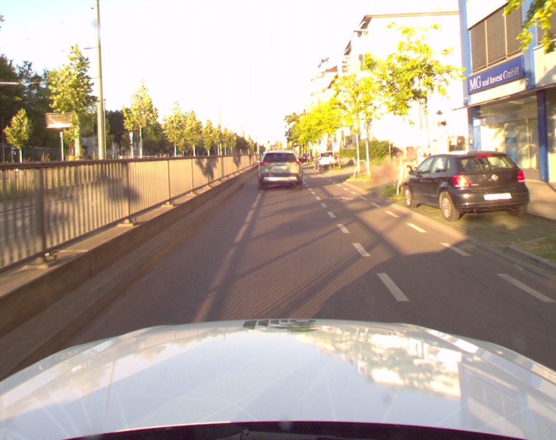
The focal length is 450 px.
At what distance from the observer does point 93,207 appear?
5.64m

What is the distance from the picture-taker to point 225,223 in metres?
9.81

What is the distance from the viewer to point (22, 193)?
407cm

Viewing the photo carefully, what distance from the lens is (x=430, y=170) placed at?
10.3m

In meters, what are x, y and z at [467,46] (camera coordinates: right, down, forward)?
(8.32, -7.57, 18.95)

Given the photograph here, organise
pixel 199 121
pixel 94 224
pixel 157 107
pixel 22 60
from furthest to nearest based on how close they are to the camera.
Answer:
pixel 22 60, pixel 199 121, pixel 157 107, pixel 94 224

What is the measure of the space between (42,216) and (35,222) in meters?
0.13

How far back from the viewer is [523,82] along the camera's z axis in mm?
14942

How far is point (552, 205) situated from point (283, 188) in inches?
423

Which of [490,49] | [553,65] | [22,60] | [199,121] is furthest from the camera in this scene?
[22,60]

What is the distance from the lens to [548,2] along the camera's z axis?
431 centimetres

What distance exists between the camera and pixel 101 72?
75.7 ft

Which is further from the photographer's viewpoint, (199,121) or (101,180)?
(199,121)

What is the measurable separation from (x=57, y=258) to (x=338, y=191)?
43.5 feet

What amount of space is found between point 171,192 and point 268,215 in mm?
2584

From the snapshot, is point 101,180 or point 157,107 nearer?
point 101,180

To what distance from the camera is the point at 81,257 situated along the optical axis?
489 centimetres

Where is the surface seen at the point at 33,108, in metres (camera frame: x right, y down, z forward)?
(-33.62, -14.91, 58.81)

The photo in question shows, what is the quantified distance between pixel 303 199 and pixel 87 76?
12800 mm

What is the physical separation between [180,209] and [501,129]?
15.2 metres

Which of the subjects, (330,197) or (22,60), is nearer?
(330,197)

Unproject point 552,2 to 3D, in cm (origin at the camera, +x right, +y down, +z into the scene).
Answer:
(279, -218, 431)

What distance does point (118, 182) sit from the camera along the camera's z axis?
6.46 metres
